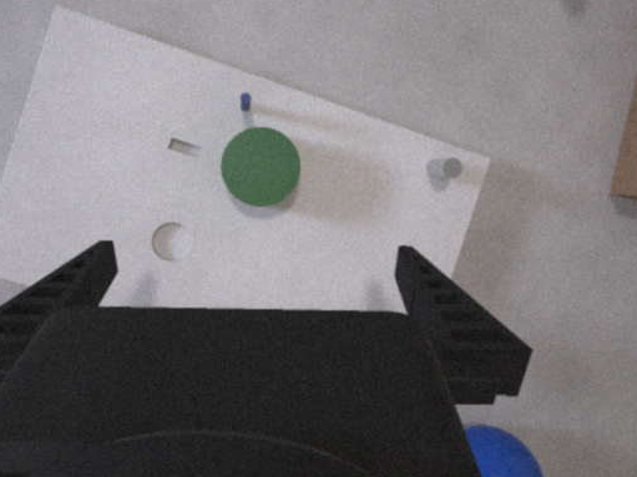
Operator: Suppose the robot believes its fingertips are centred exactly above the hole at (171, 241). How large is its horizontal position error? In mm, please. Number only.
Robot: 37
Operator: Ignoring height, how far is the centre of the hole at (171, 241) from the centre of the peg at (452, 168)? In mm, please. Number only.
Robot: 128
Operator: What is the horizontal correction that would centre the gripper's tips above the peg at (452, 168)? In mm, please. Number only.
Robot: 92
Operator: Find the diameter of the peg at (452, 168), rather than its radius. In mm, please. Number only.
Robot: 9
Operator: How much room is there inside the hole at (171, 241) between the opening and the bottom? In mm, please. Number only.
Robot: 3
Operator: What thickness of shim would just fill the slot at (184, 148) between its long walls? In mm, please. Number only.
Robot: 5
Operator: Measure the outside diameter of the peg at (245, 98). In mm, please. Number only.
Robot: 4
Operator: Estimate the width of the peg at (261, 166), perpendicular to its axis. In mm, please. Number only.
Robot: 33
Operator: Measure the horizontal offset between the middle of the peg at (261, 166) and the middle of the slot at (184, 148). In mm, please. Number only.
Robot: 34
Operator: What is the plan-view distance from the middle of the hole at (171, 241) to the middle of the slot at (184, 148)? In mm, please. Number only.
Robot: 43
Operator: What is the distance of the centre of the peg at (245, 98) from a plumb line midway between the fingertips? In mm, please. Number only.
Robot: 58
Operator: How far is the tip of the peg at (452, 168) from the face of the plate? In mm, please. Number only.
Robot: 18
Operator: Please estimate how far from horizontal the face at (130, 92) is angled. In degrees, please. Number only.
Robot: 0
